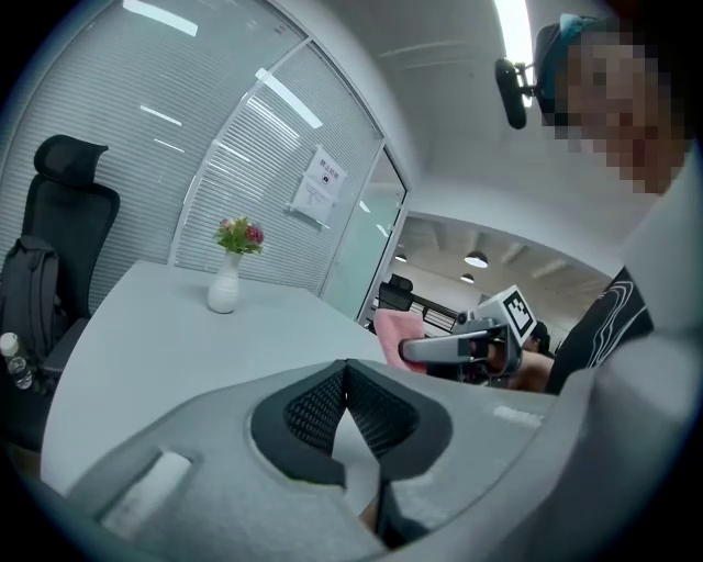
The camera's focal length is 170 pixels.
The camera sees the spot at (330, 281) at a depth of 156.6 cm.
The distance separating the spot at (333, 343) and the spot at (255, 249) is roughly 43.1 cm.
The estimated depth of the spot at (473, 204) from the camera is 187.4 cm.
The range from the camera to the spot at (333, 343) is 59.3 cm.
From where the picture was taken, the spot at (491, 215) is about 172.4 cm away.
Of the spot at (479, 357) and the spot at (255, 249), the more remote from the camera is the spot at (255, 249).
